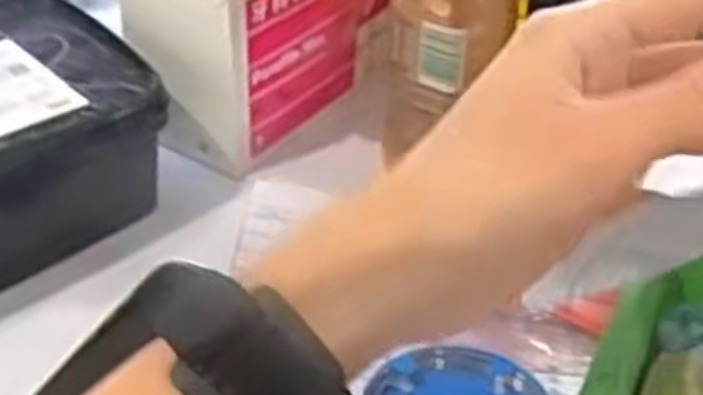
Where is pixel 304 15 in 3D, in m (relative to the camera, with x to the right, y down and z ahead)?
(-0.025, -0.096, 0.604)

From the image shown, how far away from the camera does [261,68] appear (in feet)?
1.940

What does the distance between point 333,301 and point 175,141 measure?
1.120 ft

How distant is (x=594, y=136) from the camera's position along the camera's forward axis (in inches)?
11.23

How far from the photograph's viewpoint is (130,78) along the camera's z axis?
55.6 centimetres

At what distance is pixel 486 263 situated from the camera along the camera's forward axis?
0.296 meters

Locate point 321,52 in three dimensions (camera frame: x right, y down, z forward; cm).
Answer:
(-1.7, -8.1, 63.3)

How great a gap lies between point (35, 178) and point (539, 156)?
0.951 ft

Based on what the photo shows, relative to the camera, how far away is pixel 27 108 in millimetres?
531

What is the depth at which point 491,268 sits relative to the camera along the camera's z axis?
29.7 cm

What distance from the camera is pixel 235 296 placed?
0.931ft

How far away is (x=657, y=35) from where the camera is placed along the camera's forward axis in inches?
12.86

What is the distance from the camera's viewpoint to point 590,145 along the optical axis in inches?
11.21

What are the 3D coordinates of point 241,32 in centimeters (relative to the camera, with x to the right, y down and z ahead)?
(-5.5, -8.2, 56.2)

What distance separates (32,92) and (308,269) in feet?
0.967

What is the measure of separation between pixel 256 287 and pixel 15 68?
314mm
